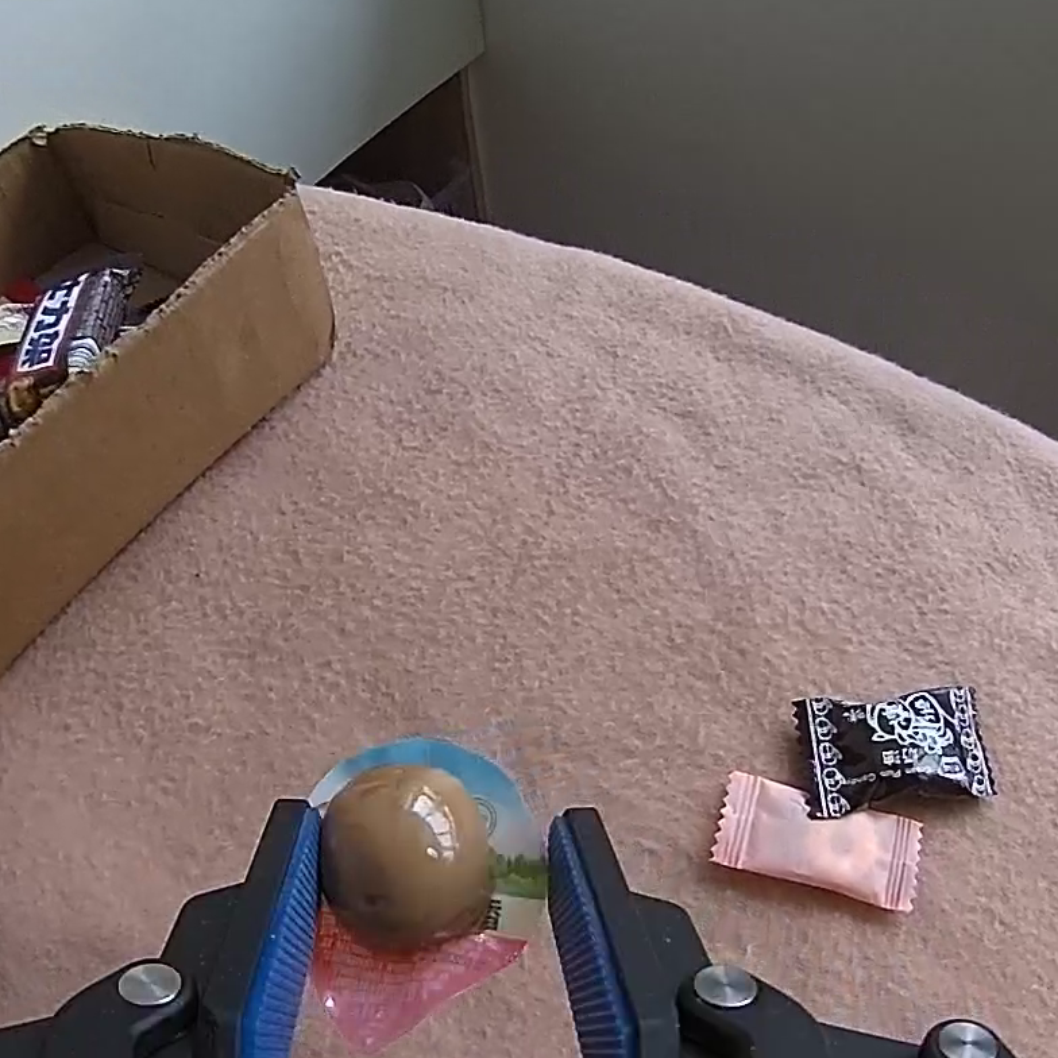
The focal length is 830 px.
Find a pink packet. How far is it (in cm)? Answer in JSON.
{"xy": [867, 850], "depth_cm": 15.4}
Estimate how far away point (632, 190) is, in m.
0.654
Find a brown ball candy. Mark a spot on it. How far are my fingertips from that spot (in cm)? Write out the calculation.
Where the fingertips would meet: at (431, 844), depth ≈ 12.9 cm
Brown ball candy: at (409, 857), depth ≈ 10.9 cm
Ahead = object depth - fingertip depth = 10.9 - 12.9 = -2.0 cm
Right of the fingertips ≈ -0.3 cm
Down from the fingertips ≈ -0.4 cm
Total distance = sqrt(ahead^2 + right^2 + down^2) = sqrt((-2.0)^2 + (-0.3)^2 + (-0.4)^2) = 2.1 cm
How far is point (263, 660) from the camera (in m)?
0.201
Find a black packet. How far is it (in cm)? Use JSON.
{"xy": [919, 741], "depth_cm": 15.8}
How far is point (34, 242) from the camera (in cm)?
28.9
